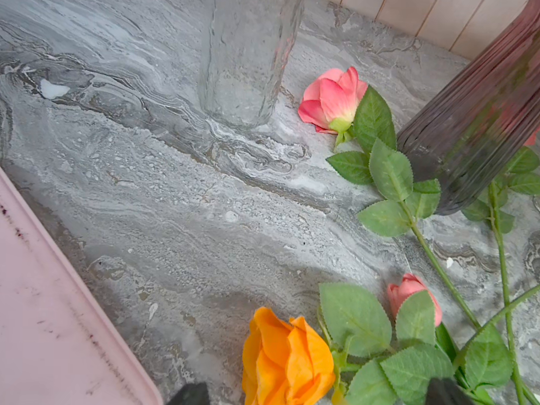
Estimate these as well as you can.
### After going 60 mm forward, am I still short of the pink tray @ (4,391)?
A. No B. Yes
A

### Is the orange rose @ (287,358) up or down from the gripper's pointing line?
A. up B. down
B

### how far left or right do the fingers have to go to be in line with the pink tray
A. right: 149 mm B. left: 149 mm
B

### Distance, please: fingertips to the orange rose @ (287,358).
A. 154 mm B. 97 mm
B

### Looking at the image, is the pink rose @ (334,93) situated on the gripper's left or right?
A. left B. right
B

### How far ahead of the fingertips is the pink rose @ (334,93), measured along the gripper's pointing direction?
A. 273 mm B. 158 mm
A

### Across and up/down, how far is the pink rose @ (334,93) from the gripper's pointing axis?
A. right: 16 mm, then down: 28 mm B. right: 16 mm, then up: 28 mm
B

